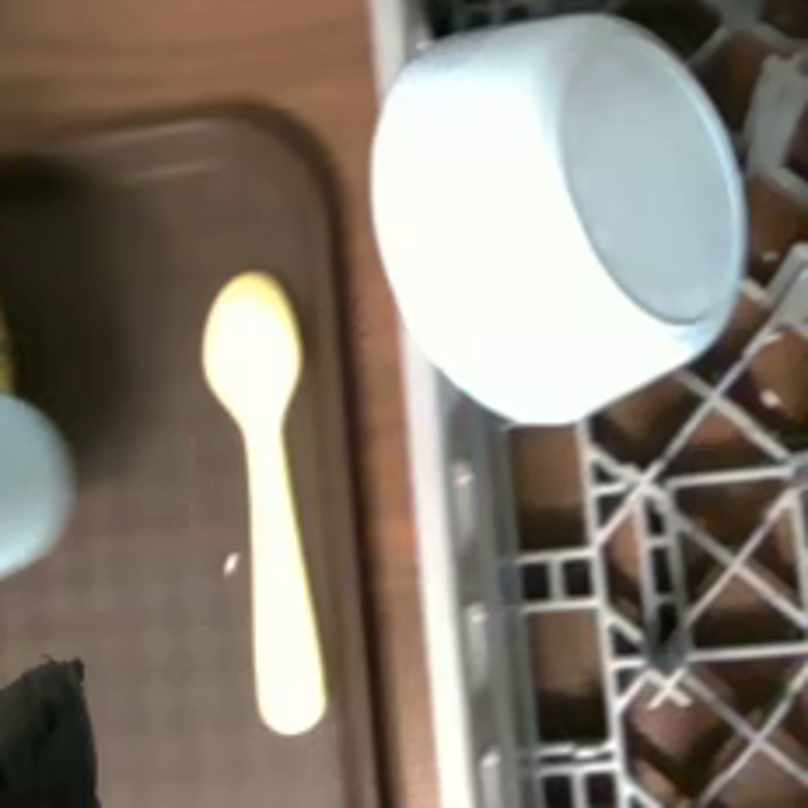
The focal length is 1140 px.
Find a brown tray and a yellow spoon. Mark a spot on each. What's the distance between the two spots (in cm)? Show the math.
Brown tray: at (127, 218), depth ≈ 43.0 cm
Yellow spoon: at (250, 344), depth ≈ 40.6 cm
Difference in the image plane ≈ 7.0 cm
Depth difference = 43.0 - 40.6 = 2.4 cm
Straight-line distance = √(difference in the image plane² + depth difference²) = √(7.0² + 2.4²) = 7.4 cm
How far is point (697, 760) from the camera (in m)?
0.36
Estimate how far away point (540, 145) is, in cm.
28.2
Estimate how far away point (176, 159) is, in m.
0.43
